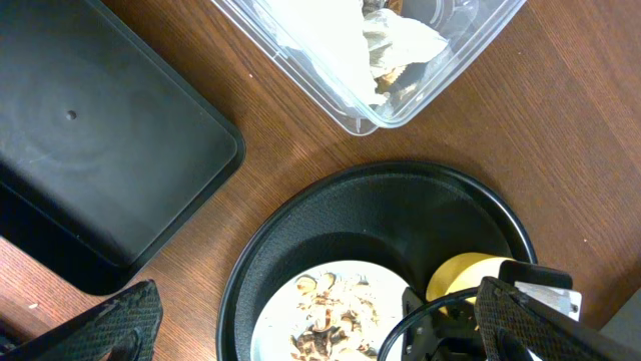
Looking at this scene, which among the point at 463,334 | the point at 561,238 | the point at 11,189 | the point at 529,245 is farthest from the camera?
the point at 561,238

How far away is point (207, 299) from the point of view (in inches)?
12.86

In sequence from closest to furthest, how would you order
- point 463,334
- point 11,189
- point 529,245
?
point 463,334 → point 11,189 → point 529,245

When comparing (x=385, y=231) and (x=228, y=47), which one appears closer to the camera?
(x=228, y=47)

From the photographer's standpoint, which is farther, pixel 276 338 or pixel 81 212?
pixel 276 338

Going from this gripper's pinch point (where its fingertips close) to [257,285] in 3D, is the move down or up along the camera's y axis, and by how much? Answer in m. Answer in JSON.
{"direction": "down", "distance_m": 0.071}

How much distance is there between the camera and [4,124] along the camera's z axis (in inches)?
10.74

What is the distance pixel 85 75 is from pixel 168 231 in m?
0.15

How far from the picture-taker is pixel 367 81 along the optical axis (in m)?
0.28

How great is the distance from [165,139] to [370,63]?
196mm

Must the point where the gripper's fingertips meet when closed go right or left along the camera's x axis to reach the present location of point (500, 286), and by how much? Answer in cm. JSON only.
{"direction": "right", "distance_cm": 4.8}

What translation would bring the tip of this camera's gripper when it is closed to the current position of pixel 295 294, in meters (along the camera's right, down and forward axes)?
(-0.025, 0.080, 0.232)

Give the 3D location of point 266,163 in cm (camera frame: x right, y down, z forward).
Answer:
(-5.4, -1.7, 31.9)

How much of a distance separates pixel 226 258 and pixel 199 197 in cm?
6.7

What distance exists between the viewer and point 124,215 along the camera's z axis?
0.30m

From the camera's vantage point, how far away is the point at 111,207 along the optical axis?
0.30 metres

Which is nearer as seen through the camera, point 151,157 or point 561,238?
point 151,157

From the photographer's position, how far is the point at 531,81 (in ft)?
1.18

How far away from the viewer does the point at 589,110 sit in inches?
14.86

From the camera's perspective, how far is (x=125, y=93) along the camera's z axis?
0.936ft

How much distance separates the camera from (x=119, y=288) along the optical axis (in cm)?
29.1

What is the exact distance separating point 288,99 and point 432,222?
200 mm

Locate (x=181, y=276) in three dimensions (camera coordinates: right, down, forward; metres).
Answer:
(-0.138, 0.093, 0.319)

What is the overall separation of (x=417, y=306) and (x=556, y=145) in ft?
0.86

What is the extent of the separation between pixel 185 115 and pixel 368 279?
0.24m

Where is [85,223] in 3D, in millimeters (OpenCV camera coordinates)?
(-216, 38, 295)

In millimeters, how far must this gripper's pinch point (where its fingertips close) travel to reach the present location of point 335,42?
227
